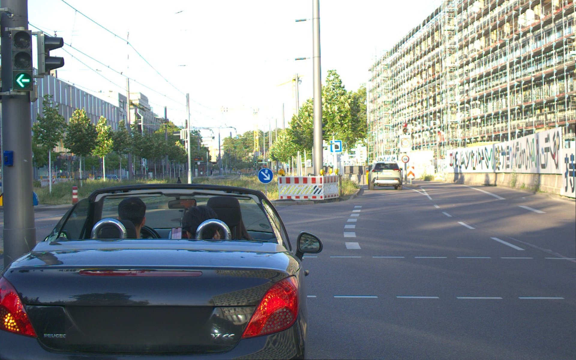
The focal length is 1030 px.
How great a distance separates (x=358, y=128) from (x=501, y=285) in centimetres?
3381

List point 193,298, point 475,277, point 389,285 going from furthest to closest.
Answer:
point 475,277, point 389,285, point 193,298

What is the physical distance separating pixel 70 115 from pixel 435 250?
4185 centimetres

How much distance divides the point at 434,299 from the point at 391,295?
0.55m

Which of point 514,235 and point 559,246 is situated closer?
point 559,246

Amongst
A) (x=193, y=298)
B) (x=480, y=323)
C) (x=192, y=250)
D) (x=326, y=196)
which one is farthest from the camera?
(x=326, y=196)

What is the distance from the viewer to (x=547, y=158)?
5092cm

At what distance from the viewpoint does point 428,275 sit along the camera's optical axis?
14.2 m

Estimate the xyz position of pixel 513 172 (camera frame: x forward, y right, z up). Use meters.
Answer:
(70.03, 15.46, 0.27)

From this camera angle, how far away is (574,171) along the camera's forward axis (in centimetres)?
4344

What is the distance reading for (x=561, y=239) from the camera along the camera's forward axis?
2128cm

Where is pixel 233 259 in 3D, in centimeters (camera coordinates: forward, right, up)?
(542, -28, -44)

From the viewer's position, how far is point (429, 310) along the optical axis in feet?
35.6

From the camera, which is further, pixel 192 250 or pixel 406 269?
pixel 406 269

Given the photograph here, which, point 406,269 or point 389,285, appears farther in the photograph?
point 406,269

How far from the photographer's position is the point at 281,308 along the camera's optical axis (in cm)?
508

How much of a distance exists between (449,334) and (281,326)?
4.53m

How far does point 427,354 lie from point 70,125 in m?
51.2

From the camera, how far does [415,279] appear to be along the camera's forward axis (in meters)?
13.8

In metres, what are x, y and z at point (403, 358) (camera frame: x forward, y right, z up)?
(8.07, 0.93, -1.42)

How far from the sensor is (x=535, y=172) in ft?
185

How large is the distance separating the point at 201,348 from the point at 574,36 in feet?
236

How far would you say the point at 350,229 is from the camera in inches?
952
